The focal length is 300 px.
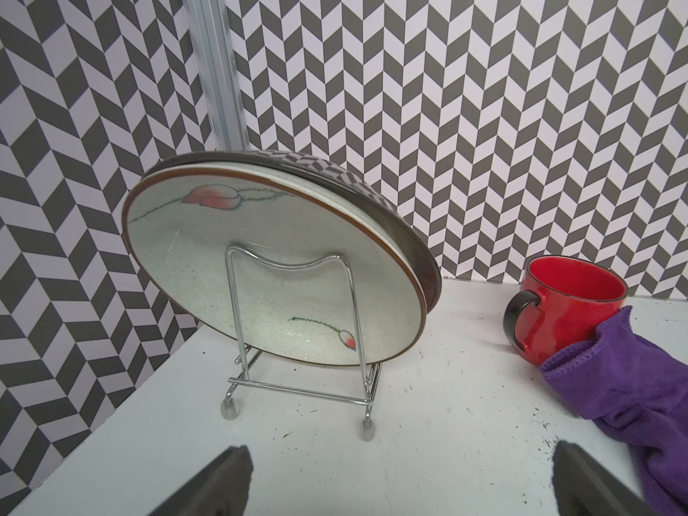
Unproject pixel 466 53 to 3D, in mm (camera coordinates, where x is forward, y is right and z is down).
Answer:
(353, 144, -221)

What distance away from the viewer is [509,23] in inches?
13.19

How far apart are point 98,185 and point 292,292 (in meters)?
0.21

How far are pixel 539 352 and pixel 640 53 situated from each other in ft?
1.07

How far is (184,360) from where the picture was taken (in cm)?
33.2

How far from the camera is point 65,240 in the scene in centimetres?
26.5

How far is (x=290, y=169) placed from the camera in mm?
128

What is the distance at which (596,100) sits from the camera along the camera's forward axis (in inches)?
13.50

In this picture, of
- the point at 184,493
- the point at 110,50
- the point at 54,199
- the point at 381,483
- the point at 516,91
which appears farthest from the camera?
the point at 516,91

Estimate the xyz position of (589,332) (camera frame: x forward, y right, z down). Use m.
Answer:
(0.251, 0.219, 0.062)

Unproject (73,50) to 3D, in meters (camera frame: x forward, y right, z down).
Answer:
(0.262, -0.208, -0.150)

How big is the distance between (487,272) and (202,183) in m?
0.42

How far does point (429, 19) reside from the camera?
350 millimetres

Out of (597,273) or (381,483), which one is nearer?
(381,483)

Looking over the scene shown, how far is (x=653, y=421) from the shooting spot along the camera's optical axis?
0.21 m

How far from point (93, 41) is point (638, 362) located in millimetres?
523

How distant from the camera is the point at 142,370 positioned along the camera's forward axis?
34.2 cm

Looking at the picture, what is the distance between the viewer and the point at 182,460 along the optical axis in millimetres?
86

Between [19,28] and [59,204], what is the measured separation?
0.11m

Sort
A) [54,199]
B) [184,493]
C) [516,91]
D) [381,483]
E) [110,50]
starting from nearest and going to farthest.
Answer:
1. [184,493]
2. [381,483]
3. [54,199]
4. [110,50]
5. [516,91]

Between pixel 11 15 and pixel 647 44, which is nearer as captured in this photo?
pixel 11 15

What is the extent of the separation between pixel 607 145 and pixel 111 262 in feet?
1.84
